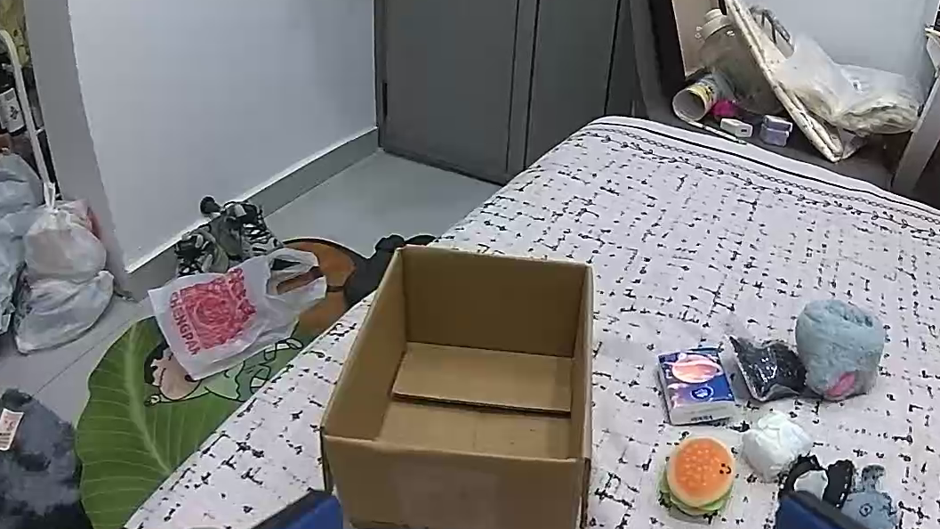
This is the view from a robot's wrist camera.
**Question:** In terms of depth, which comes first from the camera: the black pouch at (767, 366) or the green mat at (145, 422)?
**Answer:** black pouch

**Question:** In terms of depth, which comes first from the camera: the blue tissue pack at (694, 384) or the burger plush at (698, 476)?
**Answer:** burger plush

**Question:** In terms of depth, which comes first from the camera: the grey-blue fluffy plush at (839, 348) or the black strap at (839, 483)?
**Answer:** black strap

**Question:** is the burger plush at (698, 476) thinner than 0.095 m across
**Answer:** yep

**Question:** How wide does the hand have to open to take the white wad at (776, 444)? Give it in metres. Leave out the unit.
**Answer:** 0.049

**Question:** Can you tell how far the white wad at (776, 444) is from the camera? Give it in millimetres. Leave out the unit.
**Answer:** 470

